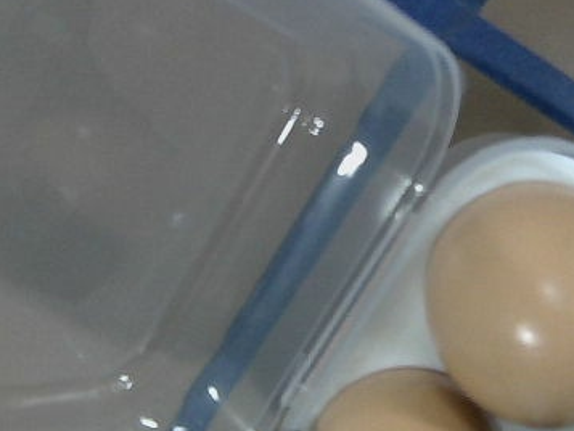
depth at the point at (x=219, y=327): 18.3 centimetres
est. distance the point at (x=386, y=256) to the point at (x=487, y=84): 5.1 centimetres
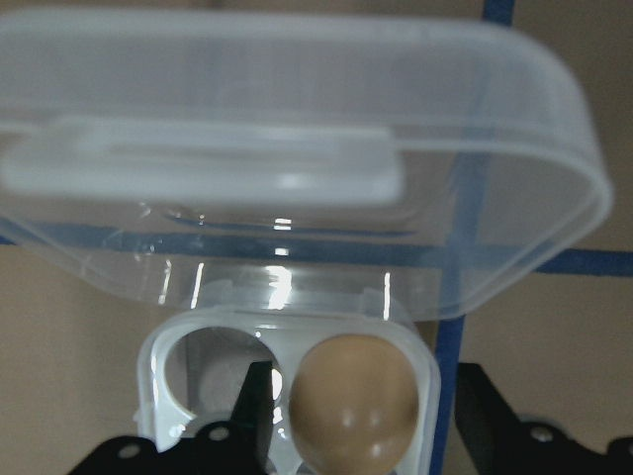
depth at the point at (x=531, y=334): 18.1 centimetres
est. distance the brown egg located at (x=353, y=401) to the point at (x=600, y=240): 11.2 centimetres
